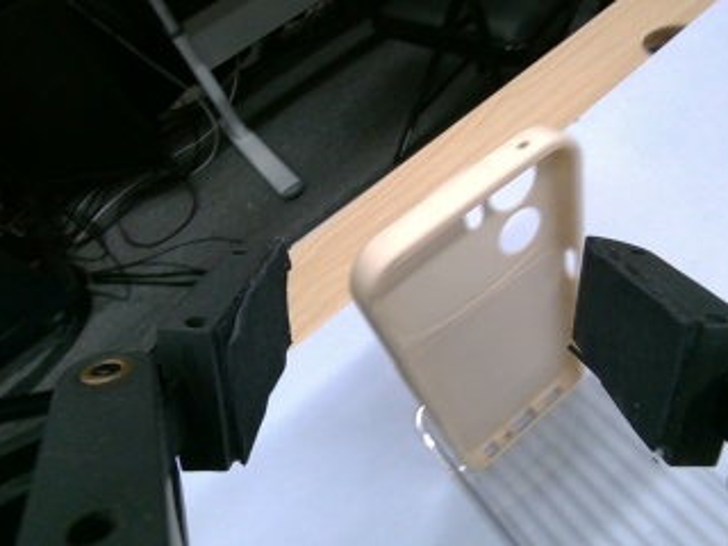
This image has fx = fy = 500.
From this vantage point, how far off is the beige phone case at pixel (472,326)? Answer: 18.4 centimetres
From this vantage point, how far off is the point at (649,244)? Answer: 29.3 centimetres
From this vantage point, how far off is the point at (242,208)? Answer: 145.4 centimetres
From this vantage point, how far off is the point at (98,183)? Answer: 170.3 centimetres
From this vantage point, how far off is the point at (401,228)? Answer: 13.4 centimetres
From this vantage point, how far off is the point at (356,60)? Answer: 173.0 centimetres
